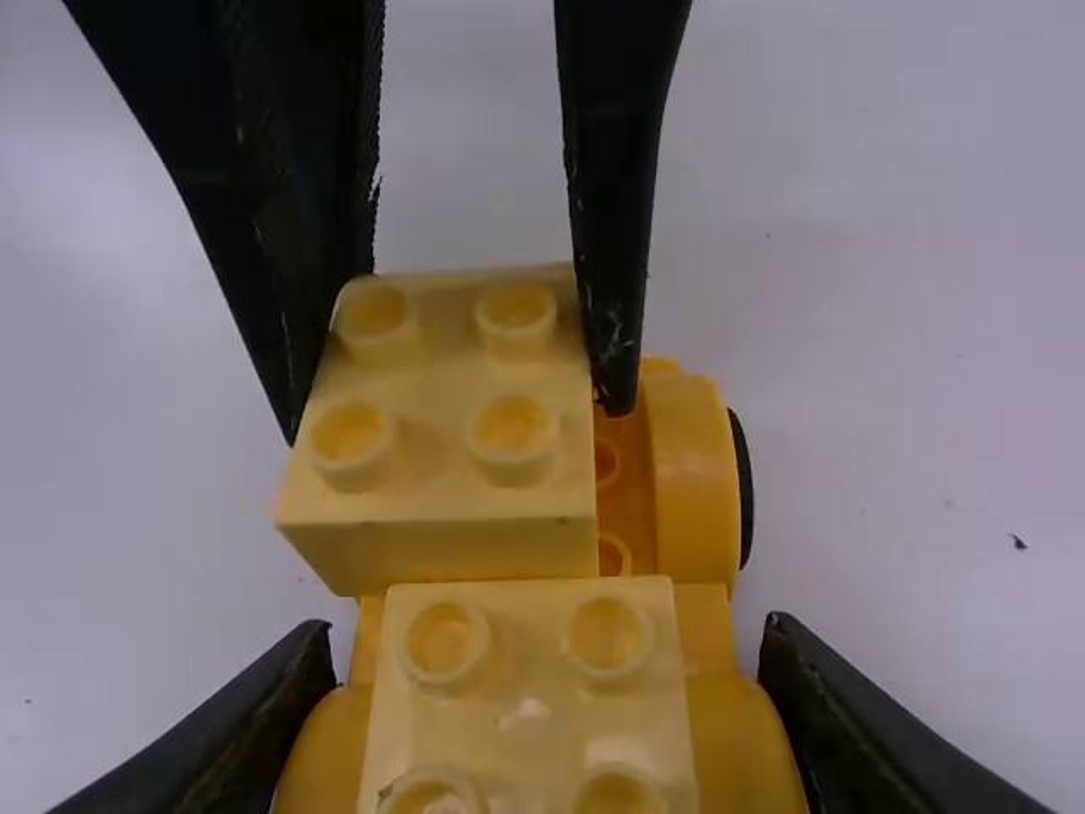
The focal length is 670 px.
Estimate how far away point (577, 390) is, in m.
0.07
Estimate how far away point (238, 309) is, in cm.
7.1
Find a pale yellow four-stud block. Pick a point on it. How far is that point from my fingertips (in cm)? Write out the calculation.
Where the fingertips would meet: at (549, 658), depth ≈ 9.5 cm
Pale yellow four-stud block: at (426, 448), depth ≈ 7.1 cm
Forward = object depth − fingertip depth = 7.1 − 9.5 = -2.4 cm
Right of the fingertips ≈ -1.3 cm
Down from the fingertips ≈ -3.1 cm
Straight-line distance = √(forward² + right² + down²) = √((-2.4)² + (-1.3)² + (-3.1)²) = 4.1 cm
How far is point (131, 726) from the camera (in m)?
0.10
